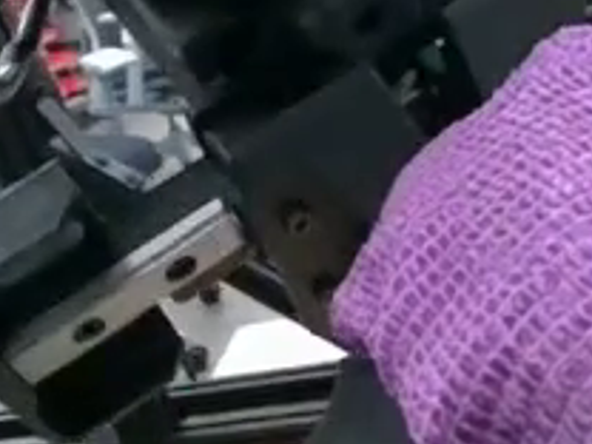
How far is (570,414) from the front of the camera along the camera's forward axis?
0.244 ft

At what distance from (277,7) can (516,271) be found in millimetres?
100

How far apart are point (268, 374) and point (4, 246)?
0.559 m

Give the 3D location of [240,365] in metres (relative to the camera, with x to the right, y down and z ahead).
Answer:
(-0.045, 0.121, 0.774)

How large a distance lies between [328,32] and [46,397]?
0.087 m

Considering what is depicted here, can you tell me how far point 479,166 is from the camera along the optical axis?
0.313 feet

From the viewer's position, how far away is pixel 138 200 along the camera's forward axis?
17.7cm

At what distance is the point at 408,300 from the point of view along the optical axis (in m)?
0.092

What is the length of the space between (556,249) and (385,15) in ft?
0.306

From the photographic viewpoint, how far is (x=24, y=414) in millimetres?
176

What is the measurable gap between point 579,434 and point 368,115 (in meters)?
0.091

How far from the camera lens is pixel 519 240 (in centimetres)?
8.6

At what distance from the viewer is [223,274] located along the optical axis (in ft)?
0.587

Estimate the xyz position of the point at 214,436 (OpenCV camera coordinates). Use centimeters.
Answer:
(-5.6, 15.3, 65.3)

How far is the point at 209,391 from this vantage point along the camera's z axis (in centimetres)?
70.0

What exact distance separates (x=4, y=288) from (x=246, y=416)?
526 millimetres

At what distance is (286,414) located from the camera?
65.2 cm

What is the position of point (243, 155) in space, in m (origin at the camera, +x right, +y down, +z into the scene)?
(-0.008, -0.011, 0.153)
